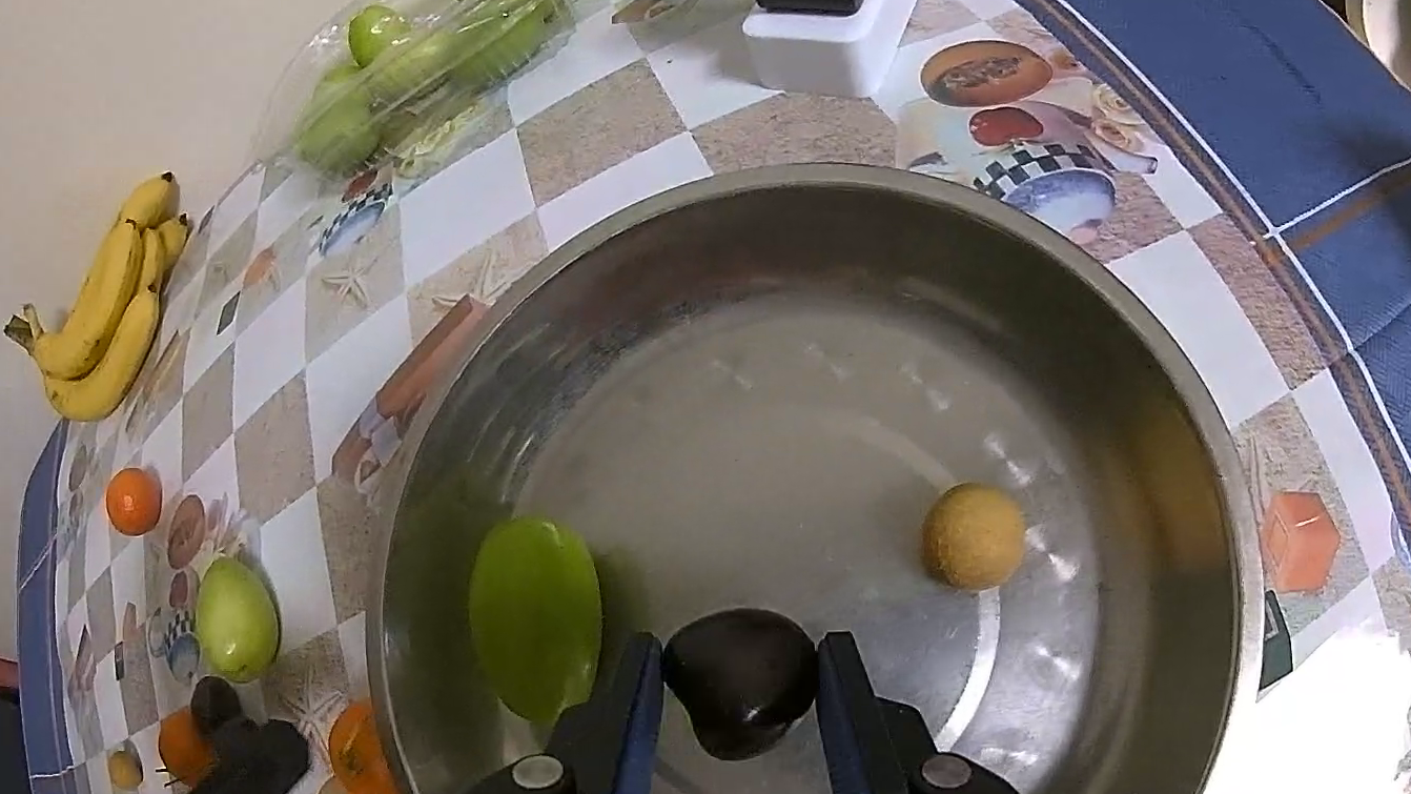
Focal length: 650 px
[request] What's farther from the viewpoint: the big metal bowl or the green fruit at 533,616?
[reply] green fruit
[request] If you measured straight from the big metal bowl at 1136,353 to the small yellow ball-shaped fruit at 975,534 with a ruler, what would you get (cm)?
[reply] 6.0
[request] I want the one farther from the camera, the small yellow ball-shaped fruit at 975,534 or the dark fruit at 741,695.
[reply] small yellow ball-shaped fruit
